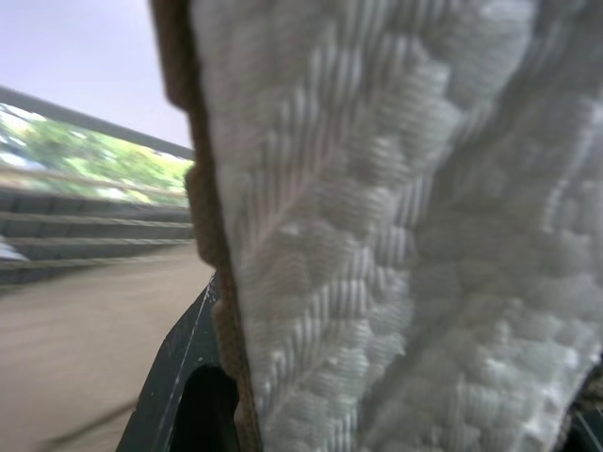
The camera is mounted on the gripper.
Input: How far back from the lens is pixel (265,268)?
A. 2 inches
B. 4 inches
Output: A
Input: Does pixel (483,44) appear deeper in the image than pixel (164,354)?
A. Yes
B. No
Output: B
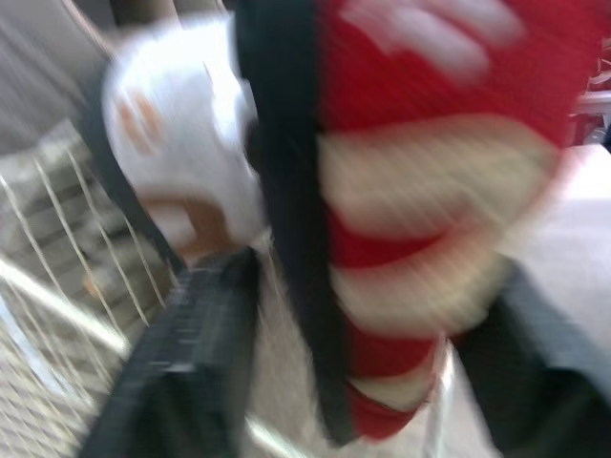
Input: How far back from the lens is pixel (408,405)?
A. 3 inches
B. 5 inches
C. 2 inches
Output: A
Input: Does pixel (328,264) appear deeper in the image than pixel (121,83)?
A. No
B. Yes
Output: A
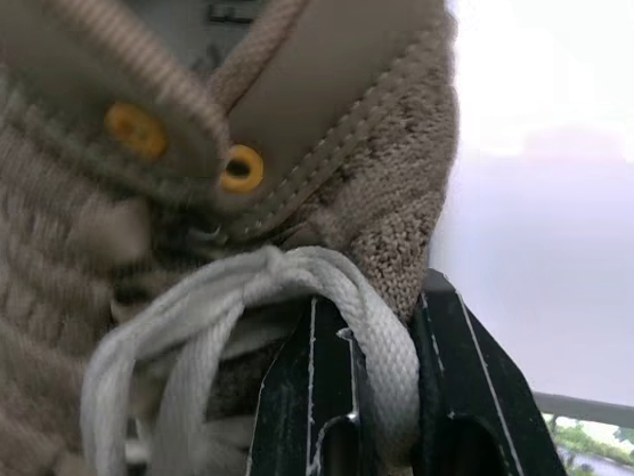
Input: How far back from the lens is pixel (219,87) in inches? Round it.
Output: 3 inches
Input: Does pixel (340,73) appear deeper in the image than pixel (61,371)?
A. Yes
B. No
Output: B
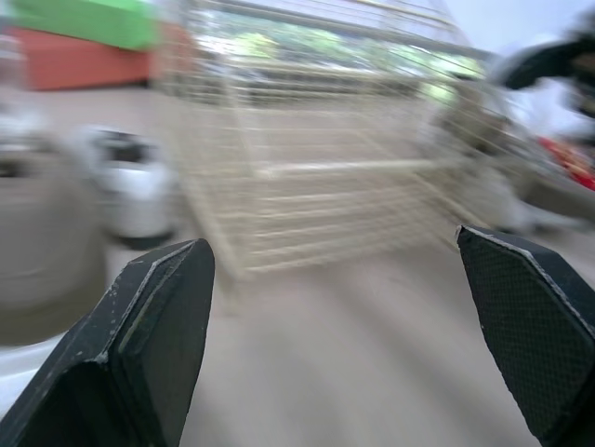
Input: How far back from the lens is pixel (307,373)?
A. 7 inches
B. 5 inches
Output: A
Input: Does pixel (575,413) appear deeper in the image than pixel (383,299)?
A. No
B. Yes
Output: A
